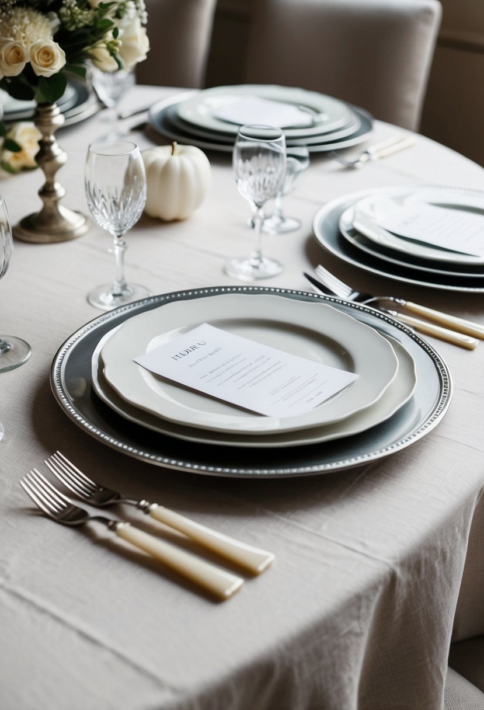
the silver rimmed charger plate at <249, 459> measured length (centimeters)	32
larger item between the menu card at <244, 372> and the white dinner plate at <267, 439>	white dinner plate
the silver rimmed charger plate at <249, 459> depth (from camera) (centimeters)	91
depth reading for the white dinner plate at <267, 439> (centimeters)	92
